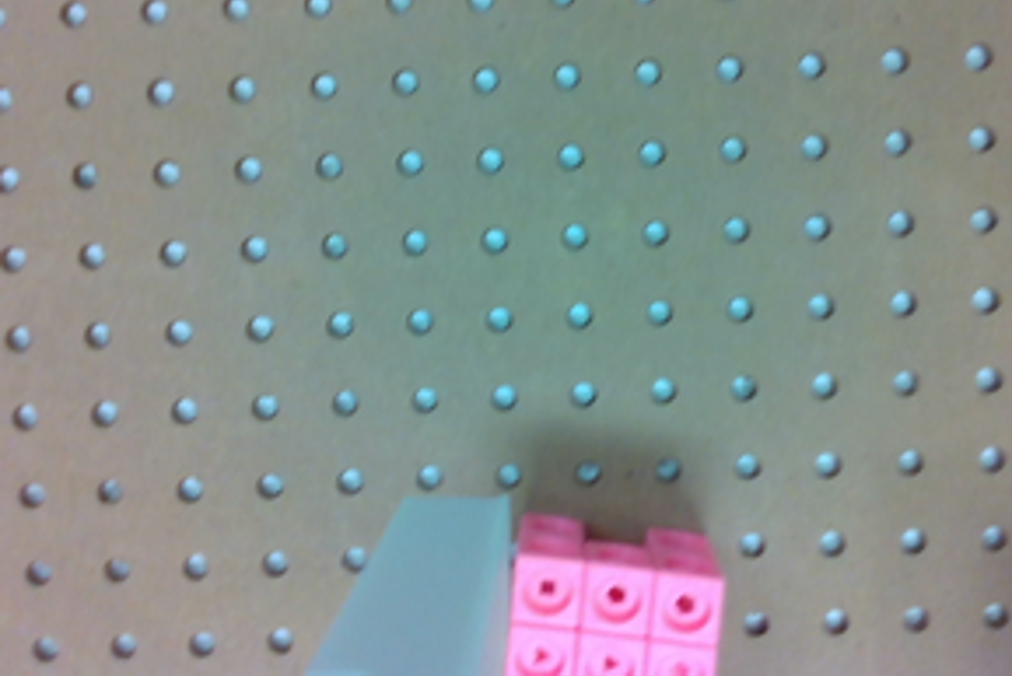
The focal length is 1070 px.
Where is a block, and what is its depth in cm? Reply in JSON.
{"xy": [618, 569], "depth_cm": 30.3}
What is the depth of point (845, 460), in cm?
34.0
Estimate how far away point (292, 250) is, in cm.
33.8
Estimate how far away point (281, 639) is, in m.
0.345
